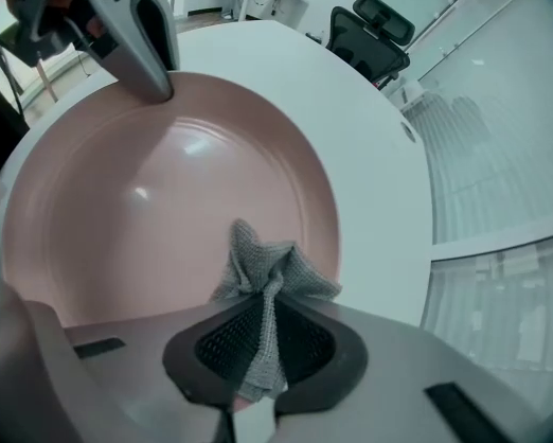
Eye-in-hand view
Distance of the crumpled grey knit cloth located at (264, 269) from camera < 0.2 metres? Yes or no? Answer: Yes
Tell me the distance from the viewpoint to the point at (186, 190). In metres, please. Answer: 0.108 metres
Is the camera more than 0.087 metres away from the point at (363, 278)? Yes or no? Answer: Yes
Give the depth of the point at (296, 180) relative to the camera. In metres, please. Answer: 0.135 metres
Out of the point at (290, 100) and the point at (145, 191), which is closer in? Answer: The point at (145, 191)
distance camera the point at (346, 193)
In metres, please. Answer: 0.170 metres
